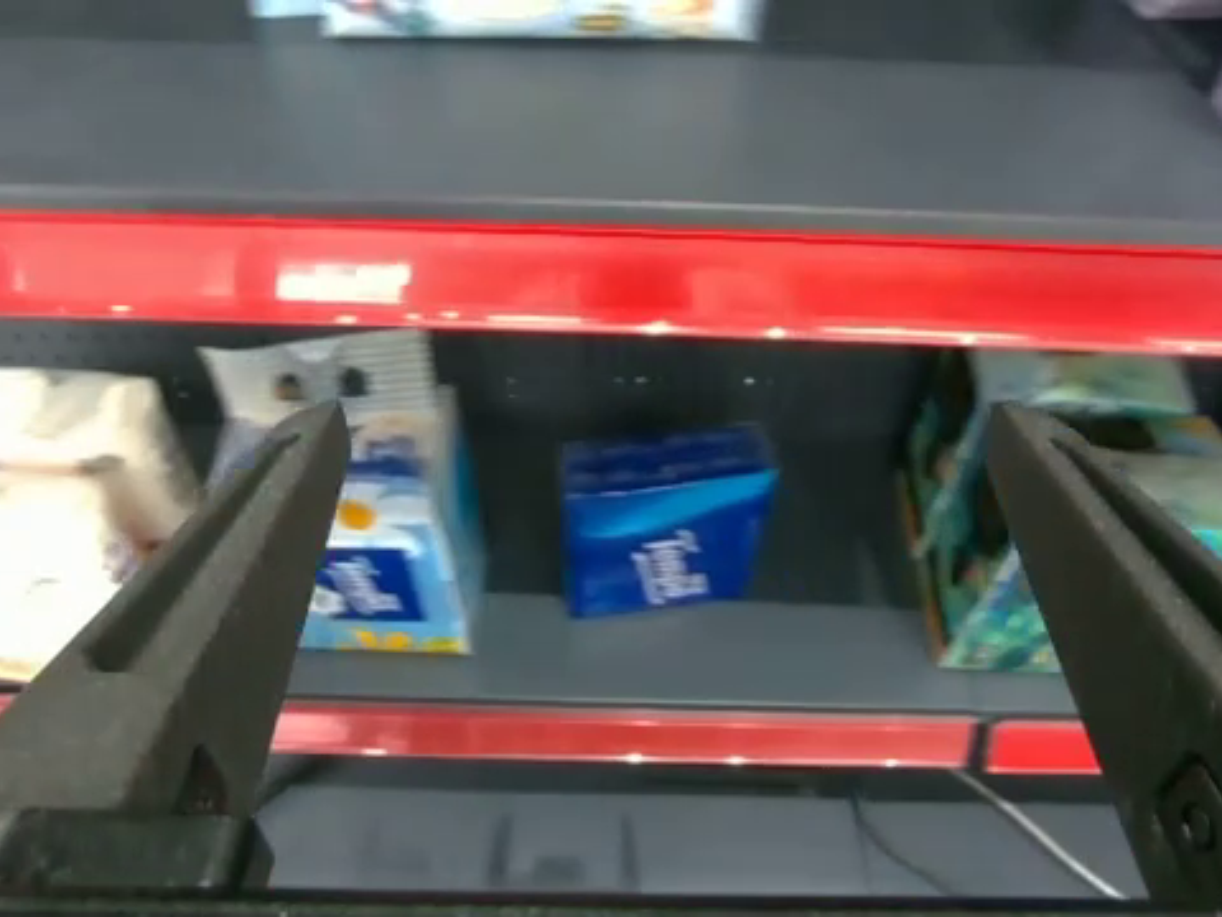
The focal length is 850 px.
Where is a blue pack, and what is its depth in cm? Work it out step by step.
Location: (665, 497)
Edge pixels: (566, 532), (766, 510)
Size in pixels = sqrt((766 - 566)^2 + (532 - 510)^2) = 201 px
Actual size ≈ 14.3 cm
Depth = focal length * actual size / size in pixels = 850 * 14.3 / 201 = 60.5 cm
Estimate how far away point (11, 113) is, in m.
0.369
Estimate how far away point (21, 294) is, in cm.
33.1
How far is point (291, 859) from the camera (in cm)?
93.3
